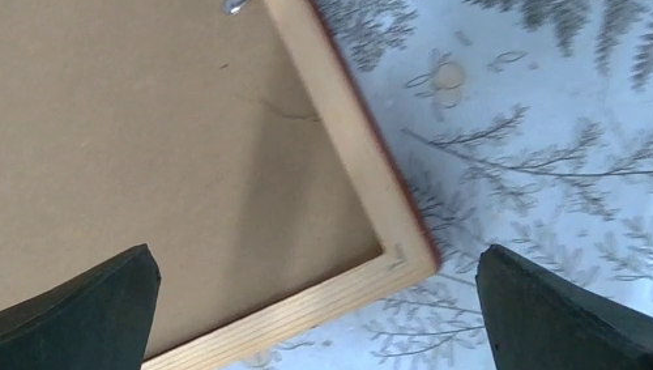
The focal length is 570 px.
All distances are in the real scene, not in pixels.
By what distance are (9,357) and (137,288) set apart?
0.054 metres

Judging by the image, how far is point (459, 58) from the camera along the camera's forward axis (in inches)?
8.05

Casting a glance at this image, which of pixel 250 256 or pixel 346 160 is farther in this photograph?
pixel 250 256

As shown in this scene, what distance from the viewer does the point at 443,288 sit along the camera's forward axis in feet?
0.688

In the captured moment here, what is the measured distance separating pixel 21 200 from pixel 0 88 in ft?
0.172

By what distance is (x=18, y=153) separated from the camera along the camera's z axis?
253mm

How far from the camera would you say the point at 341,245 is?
21.0 cm

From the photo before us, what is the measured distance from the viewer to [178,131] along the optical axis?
228 millimetres

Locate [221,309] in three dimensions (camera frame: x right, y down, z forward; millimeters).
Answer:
(-42, 50, 226)

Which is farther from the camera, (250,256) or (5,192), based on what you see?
(5,192)

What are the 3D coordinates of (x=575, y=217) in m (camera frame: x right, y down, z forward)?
(0.086, 0.011, 0.195)

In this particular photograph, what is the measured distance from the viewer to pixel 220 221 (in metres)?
0.224

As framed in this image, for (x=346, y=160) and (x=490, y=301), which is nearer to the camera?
(x=490, y=301)

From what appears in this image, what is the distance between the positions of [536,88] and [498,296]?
9.4 cm

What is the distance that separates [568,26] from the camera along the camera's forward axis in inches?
7.60

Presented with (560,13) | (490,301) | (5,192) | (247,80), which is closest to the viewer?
(490,301)

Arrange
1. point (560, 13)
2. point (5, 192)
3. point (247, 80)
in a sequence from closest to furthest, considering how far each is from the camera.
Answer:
point (560, 13) < point (247, 80) < point (5, 192)

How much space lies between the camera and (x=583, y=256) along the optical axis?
19.5 centimetres

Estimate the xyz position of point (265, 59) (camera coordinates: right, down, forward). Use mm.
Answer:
(-23, -48, 216)

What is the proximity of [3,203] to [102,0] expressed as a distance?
10.4 centimetres

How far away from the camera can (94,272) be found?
0.119 metres

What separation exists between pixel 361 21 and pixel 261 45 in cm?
3.9
